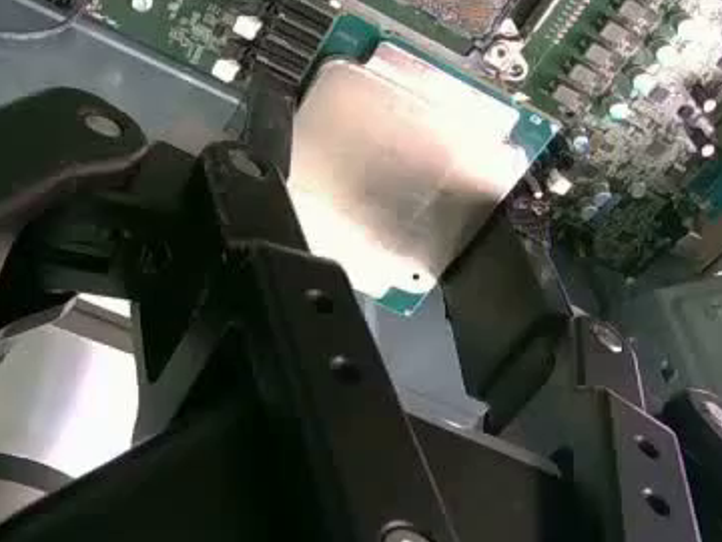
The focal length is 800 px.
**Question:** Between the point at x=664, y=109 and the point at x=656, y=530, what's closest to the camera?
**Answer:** the point at x=656, y=530

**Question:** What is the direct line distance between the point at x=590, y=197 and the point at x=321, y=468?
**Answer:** 0.313 m

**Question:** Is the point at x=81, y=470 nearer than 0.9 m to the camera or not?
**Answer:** yes

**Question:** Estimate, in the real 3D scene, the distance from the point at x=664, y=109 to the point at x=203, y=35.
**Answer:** 0.195 m

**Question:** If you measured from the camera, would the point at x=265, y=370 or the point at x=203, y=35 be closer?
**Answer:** the point at x=265, y=370

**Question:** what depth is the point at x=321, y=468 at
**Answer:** 0.069 m

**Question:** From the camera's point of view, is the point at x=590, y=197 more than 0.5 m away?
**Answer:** no

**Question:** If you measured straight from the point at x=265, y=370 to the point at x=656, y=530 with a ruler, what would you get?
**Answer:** 0.044 m

